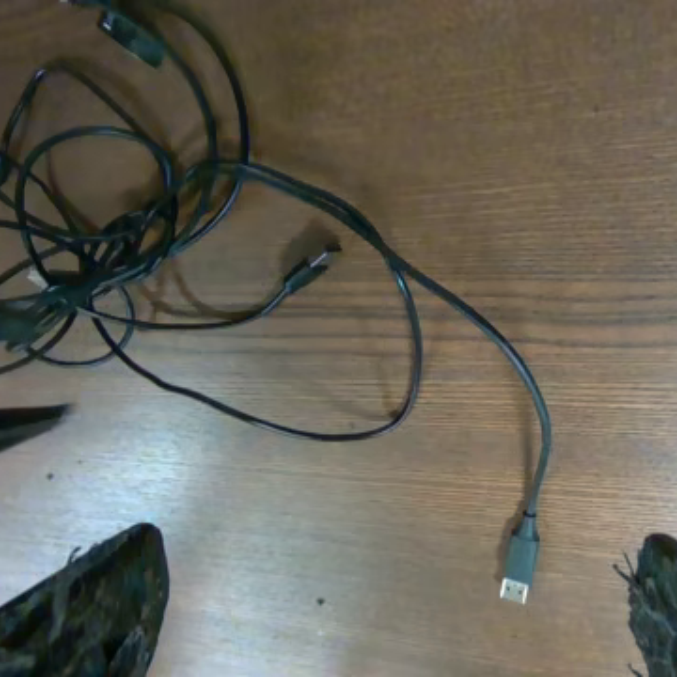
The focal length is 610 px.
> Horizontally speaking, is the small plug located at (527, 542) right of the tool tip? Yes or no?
yes
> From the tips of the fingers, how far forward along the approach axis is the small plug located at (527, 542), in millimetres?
roughly 154 millimeters
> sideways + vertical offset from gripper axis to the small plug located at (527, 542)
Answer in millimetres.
right: 57 millimeters; down: 141 millimeters
